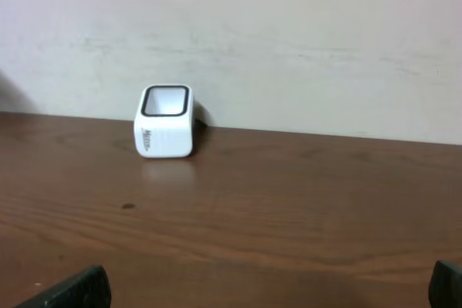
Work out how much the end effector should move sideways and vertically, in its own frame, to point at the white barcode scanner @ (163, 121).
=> The gripper should go 15.4 cm to the left and 5.3 cm down.
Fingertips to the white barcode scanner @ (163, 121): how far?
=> It measures 42.7 cm.
